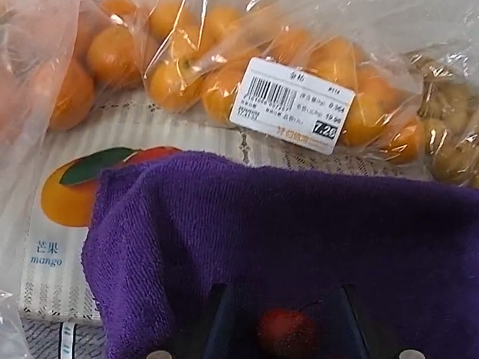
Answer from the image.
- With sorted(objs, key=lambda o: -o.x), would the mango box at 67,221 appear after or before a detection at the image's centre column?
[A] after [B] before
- A
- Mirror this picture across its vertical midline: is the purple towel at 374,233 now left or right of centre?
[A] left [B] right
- A
